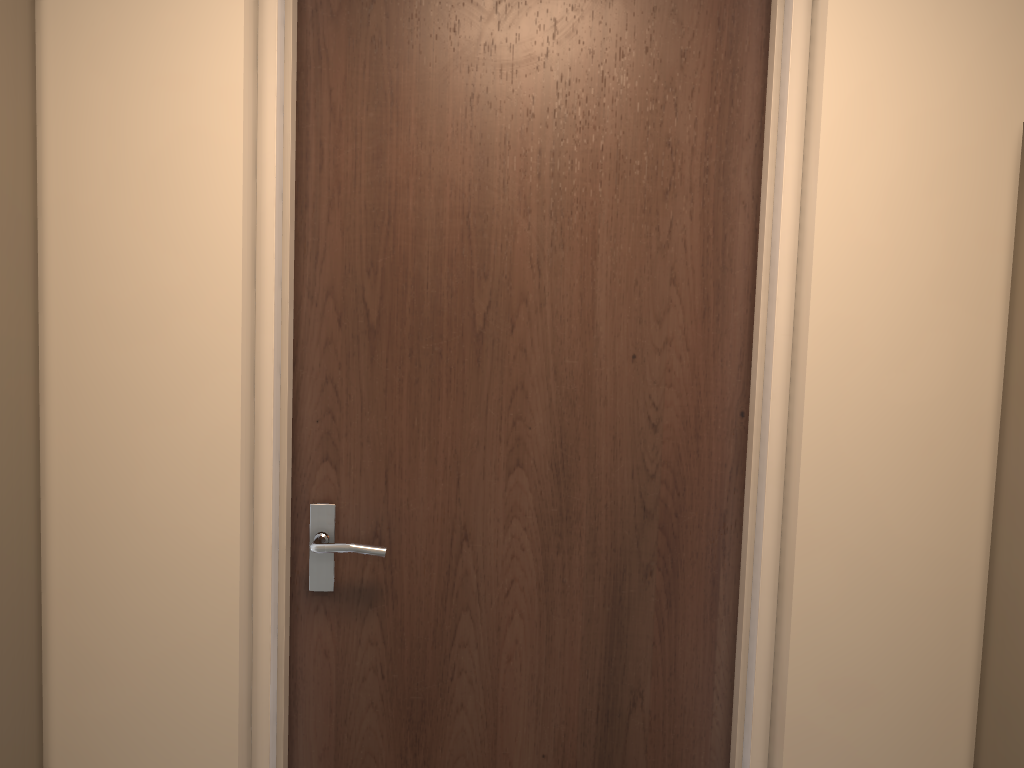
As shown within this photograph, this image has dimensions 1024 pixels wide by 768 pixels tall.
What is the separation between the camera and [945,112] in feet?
3.46

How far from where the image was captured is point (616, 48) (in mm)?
1160

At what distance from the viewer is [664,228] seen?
117.9cm

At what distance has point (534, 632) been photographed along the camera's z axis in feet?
4.01

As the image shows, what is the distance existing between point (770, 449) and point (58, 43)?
1.23 metres

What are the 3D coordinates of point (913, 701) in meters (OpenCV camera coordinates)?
(0.625, 0.494, 1.115)

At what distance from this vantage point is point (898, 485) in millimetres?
1092

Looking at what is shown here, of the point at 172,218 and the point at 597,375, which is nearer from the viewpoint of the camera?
the point at 172,218

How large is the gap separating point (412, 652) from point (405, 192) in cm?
77.4

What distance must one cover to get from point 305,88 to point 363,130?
114mm

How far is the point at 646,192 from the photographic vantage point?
3.856 ft

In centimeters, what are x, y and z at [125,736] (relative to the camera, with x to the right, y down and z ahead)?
(-59.7, 54.5, 110.6)

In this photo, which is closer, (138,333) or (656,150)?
(138,333)

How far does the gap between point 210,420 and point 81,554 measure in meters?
0.29

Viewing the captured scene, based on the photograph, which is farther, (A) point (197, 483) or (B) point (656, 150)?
(B) point (656, 150)

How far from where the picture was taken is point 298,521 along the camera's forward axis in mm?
1206

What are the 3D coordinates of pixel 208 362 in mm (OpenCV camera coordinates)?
(-453, -32, 1069)

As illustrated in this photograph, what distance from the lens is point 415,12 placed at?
115.3 cm

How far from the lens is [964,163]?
41.76 inches

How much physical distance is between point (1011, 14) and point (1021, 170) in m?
0.23

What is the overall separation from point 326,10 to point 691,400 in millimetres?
869
